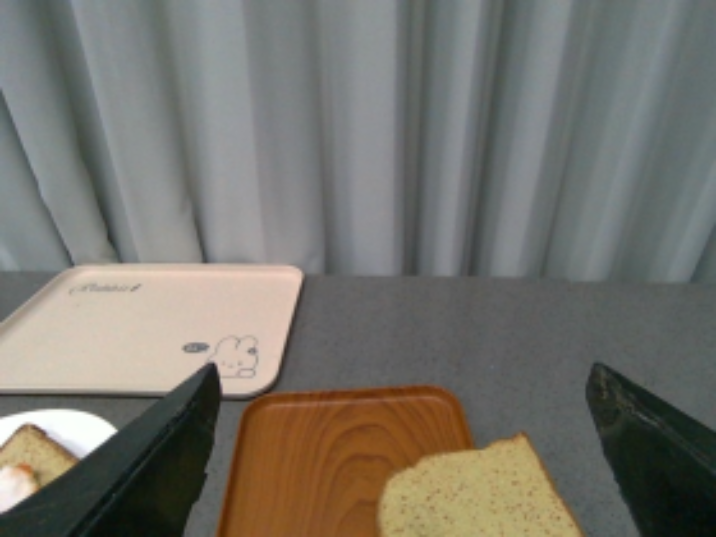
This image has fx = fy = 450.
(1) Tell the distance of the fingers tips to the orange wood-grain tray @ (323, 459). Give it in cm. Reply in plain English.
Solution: The straight-line distance between the gripper tips and the orange wood-grain tray @ (323, 459) is 33.7 cm.
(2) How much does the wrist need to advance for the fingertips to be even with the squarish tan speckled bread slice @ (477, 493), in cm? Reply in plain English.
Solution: Along where the gripper points, the separation between its tips and the squarish tan speckled bread slice @ (477, 493) is 13.8 cm.
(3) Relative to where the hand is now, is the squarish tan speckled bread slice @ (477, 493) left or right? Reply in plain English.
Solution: To line up with the squarish tan speckled bread slice @ (477, 493), the gripper must shift right.
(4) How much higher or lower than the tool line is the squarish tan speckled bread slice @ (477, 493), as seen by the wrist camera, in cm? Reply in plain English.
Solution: On the wrist cam picture, the squarish tan speckled bread slice @ (477, 493) is away from where the fingers aim, vertically, by 25.2 cm down.
